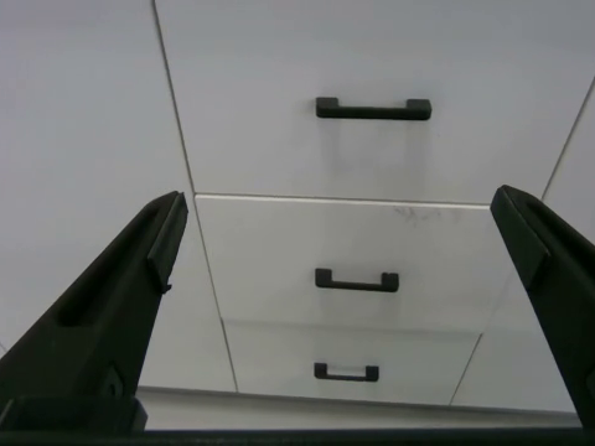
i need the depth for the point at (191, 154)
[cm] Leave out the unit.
40
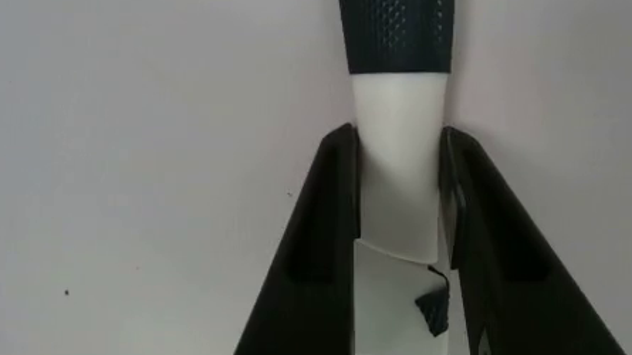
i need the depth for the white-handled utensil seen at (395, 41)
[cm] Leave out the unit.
11
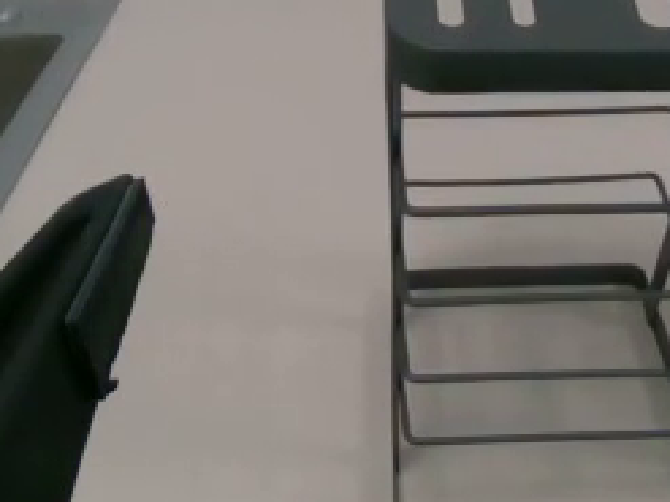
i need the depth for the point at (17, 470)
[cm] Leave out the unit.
9
